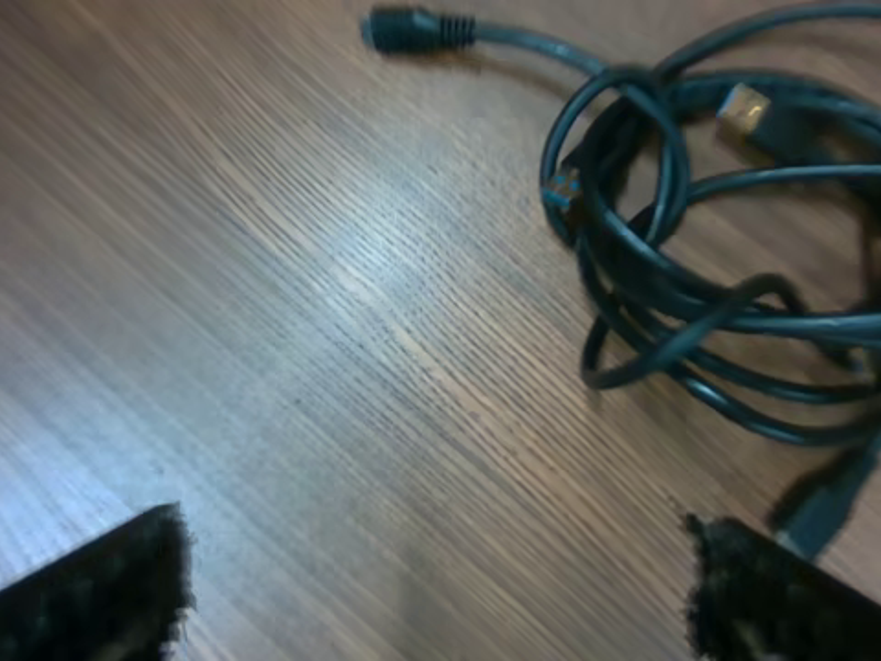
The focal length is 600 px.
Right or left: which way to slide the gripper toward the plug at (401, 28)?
Left
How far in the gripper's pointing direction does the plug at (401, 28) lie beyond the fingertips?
17.7 cm
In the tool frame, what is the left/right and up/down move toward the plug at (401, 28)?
Left: 1.9 cm; up: 7.7 cm
